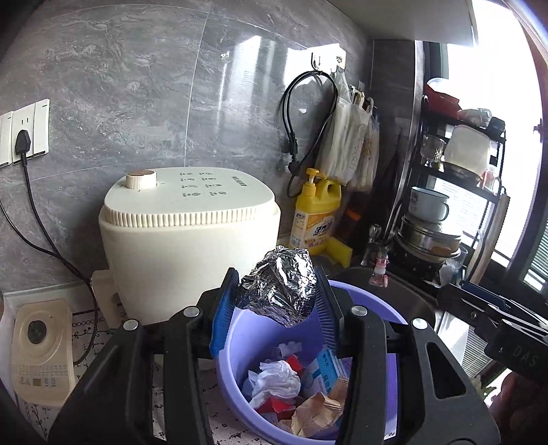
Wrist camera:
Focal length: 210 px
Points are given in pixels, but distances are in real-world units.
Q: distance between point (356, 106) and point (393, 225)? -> It comes to 15.1 in.
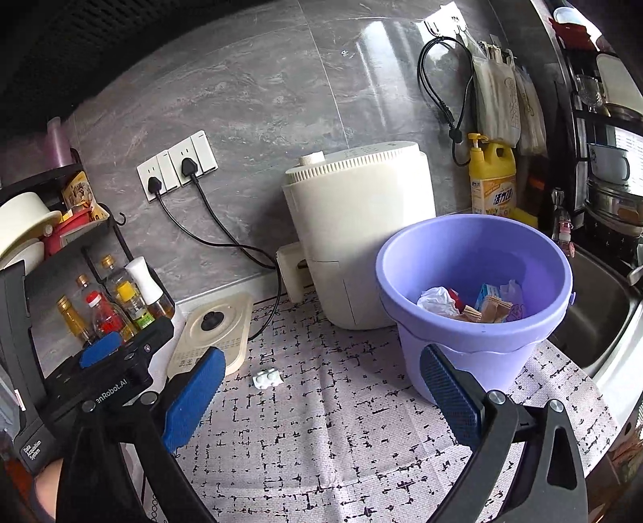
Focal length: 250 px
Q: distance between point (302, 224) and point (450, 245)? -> It comes to 7.6 in.
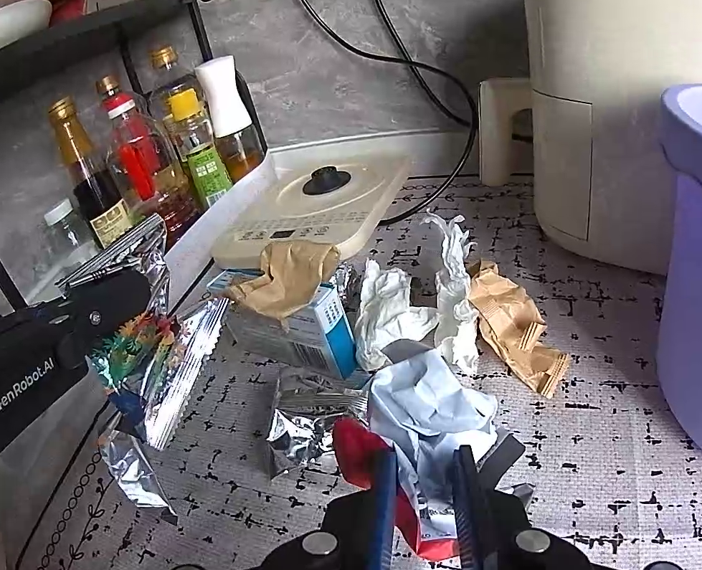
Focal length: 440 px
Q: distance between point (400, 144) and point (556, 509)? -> It comes to 18.0 in.
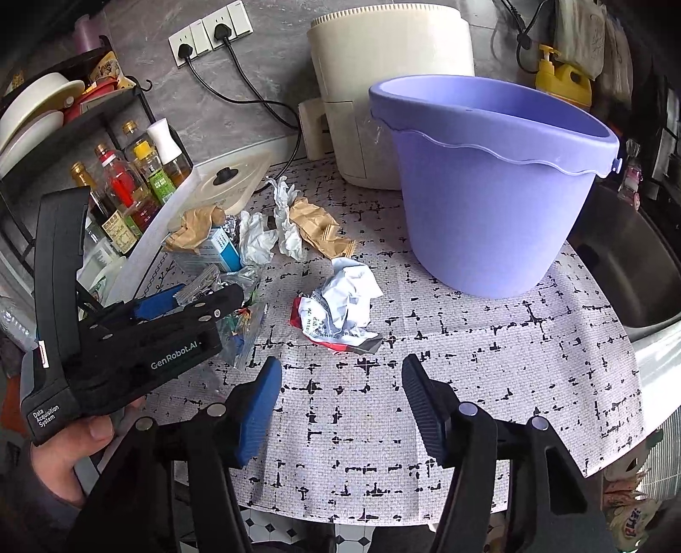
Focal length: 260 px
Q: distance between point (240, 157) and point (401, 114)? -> It comes to 19.8 in.
